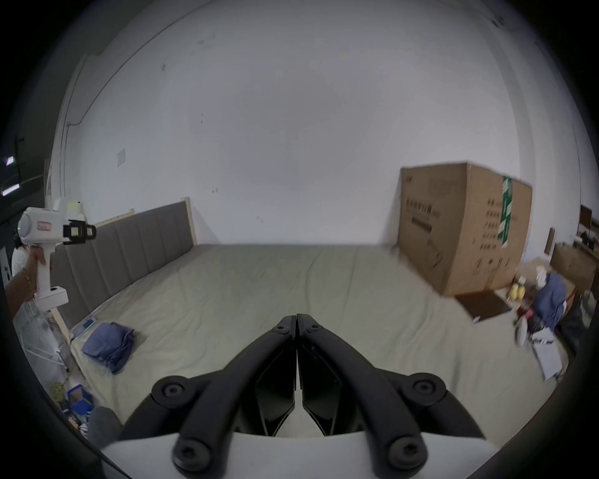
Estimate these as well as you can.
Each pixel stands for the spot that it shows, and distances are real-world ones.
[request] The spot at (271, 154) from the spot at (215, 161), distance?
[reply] 40.6 cm.
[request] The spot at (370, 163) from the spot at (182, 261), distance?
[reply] 128.5 cm.
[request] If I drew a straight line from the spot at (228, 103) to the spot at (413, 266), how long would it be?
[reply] 150.3 cm.
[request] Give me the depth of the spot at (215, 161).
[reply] 105.9 cm.
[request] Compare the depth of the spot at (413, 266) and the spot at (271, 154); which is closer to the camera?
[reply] The spot at (413, 266).
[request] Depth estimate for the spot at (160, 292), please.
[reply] 61.4 cm.
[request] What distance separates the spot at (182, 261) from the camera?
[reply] 93.9 cm.
